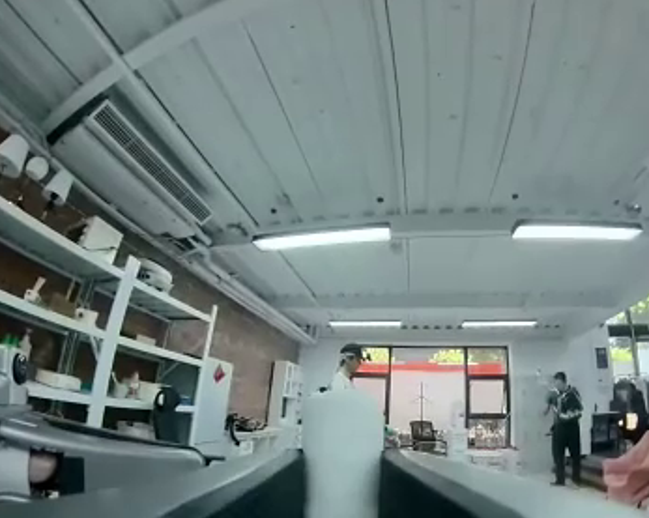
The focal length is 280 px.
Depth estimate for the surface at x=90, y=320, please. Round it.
1.5m
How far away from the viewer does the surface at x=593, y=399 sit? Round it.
3.5m
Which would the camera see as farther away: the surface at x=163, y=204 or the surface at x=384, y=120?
the surface at x=163, y=204
